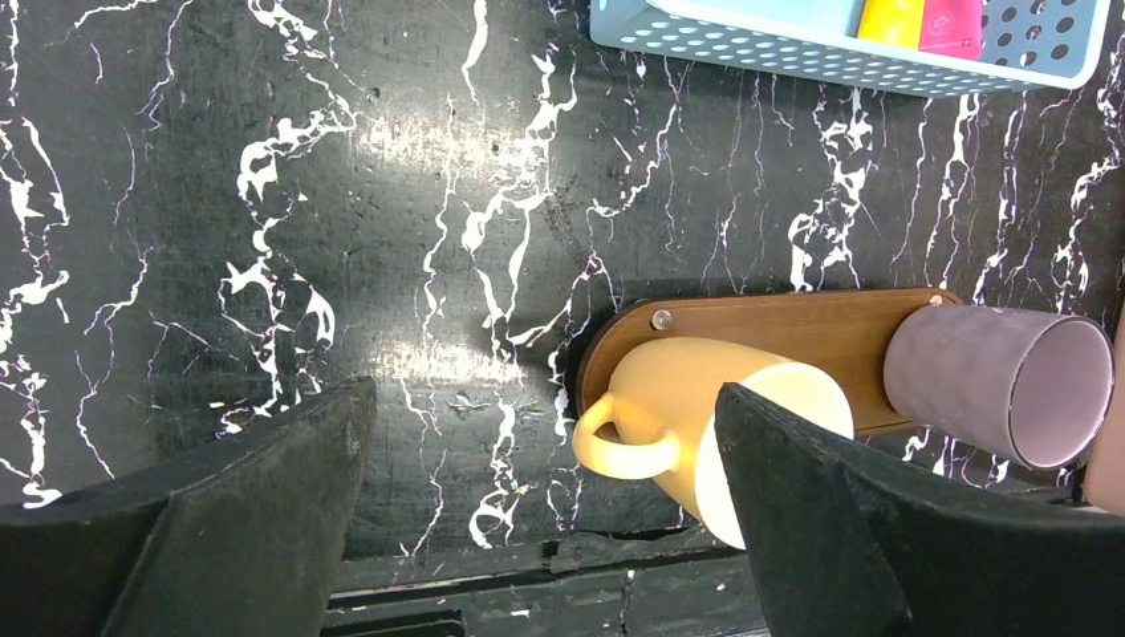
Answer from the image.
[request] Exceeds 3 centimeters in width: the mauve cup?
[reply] Yes.
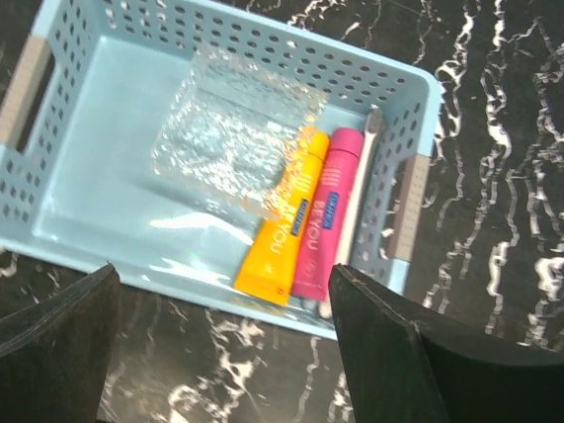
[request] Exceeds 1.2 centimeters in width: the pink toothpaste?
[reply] Yes.
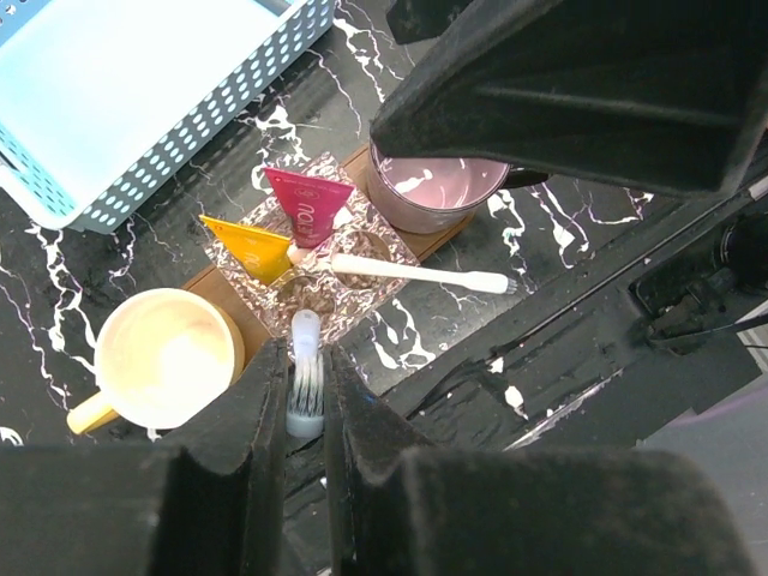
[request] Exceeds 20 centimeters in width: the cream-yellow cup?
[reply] No.
